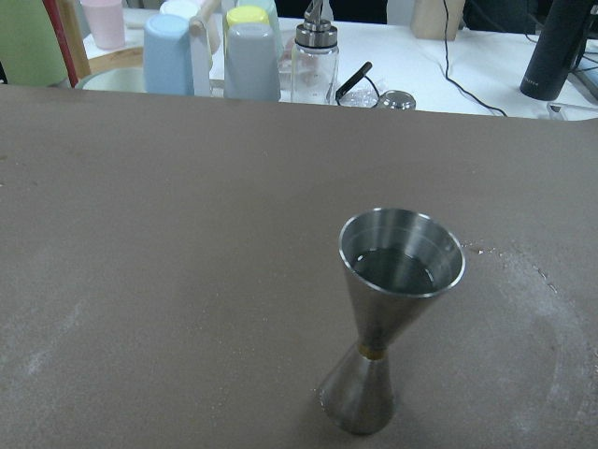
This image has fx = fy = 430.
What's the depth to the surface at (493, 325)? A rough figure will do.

0.28 m

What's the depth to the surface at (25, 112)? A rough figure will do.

0.46 m

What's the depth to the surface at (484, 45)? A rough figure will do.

1.02 m

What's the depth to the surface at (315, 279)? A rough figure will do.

0.31 m

